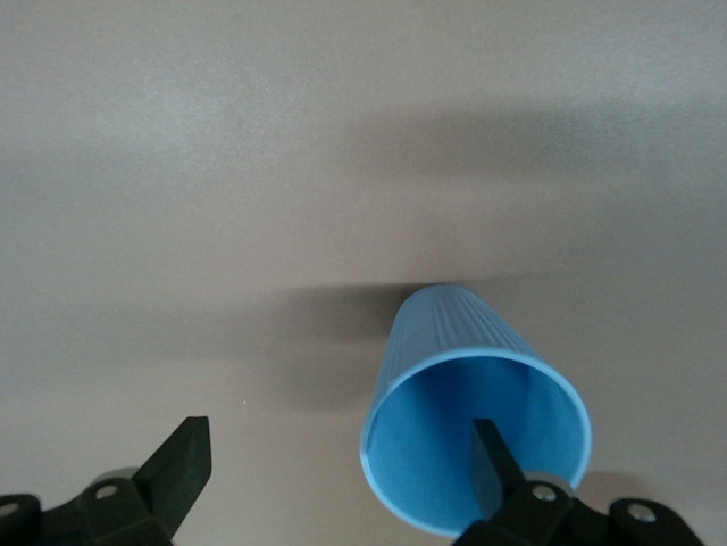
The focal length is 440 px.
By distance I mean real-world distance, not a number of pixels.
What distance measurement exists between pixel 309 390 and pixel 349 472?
0.219 feet

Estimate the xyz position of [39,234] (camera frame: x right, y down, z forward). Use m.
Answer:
(-0.184, -0.024, 0.244)

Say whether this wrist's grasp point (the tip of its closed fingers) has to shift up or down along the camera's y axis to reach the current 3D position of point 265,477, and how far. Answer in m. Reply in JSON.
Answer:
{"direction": "down", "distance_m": 0.071}

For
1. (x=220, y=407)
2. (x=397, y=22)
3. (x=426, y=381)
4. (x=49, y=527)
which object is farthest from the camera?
(x=220, y=407)

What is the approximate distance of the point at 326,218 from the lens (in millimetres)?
239

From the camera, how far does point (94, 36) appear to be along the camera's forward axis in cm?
21.3

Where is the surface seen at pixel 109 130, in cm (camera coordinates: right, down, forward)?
(-13.4, -7.7, 22.7)

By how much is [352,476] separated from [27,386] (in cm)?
21.4

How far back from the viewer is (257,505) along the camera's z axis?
302 mm

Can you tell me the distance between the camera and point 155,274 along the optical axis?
0.25 metres

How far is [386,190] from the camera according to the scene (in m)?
0.23

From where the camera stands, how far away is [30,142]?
0.23 metres

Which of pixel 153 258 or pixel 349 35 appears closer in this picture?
pixel 349 35

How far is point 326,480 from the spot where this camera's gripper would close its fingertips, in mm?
150

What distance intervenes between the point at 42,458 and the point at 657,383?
1.310ft

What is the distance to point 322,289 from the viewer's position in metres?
0.25

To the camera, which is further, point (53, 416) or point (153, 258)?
point (53, 416)

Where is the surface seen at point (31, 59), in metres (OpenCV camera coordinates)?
(-0.166, -0.108, 0.217)

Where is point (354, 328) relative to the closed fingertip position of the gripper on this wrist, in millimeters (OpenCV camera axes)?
(3, -33, 94)

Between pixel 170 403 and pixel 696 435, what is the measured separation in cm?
33.4

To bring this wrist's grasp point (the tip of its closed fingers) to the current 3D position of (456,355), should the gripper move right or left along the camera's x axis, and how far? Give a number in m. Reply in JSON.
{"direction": "right", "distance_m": 0.039}

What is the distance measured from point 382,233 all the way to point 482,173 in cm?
6.1

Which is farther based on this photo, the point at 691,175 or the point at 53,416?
the point at 53,416

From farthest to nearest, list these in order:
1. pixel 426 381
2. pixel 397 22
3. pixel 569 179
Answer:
pixel 426 381 > pixel 569 179 > pixel 397 22

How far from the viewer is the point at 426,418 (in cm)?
22.1

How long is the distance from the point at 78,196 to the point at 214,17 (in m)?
0.12

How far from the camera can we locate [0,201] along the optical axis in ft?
0.78
